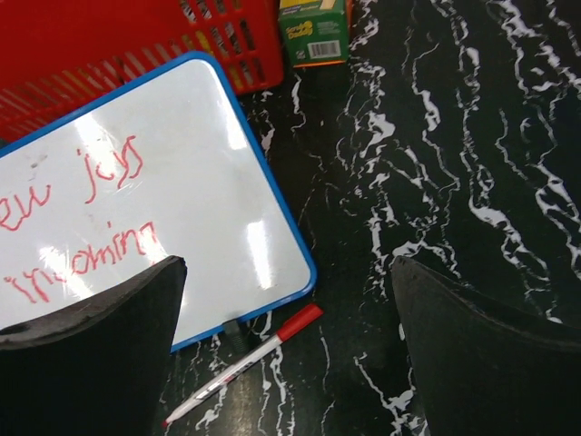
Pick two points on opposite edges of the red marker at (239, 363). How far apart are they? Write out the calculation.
Actual size ≈ 16.9 cm
Edge pixels: (166, 418), (318, 307)
Size in pixels = √((318 - 166)² + (418 - 307)²) = 188 px
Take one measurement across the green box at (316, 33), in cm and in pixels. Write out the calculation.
Actual size ≈ 7.3 cm
Edge pixels: (282, 33), (349, 33)
Size in pixels = 349 - 282 = 67 px
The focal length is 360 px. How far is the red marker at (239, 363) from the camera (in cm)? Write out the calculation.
Distance from the camera = focal length · actual size / size in pixels = 360 · 16.9 / 188 = 32.4 cm
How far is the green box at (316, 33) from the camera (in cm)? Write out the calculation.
Distance from the camera = focal length · actual size / size in pixels = 360 · 7.3 / 67 = 39.2 cm
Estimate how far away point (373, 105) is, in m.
0.389
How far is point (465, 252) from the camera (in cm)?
30.8
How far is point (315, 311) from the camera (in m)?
0.309
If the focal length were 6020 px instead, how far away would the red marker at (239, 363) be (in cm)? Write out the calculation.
Distance from the camera = focal length · actual size / size in pixels = 6020 · 16.9 / 188 = 541.2 cm
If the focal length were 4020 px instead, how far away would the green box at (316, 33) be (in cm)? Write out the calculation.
Distance from the camera = focal length · actual size / size in pixels = 4020 · 7.3 / 67 = 438.0 cm
